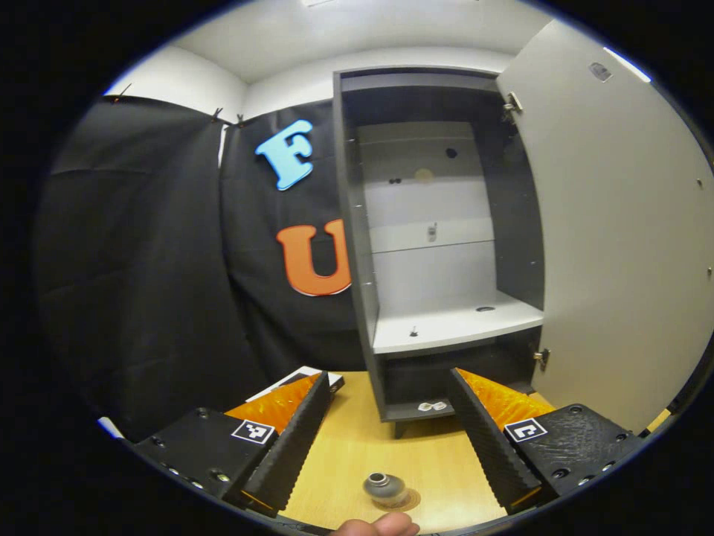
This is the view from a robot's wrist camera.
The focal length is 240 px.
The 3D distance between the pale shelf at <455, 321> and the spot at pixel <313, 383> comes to 0.351 m.
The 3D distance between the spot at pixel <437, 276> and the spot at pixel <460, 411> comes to 0.520 m.
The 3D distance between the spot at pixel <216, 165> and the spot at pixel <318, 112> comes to 0.496 m.
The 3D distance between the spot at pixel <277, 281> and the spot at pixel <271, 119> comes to 0.803 m.
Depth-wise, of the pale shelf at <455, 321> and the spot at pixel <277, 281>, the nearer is the pale shelf at <455, 321>.
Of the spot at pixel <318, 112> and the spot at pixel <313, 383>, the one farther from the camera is the spot at pixel <318, 112>.
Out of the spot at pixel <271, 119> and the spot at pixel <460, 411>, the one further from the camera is the spot at pixel <271, 119>.
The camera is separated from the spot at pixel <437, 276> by 0.595 m.
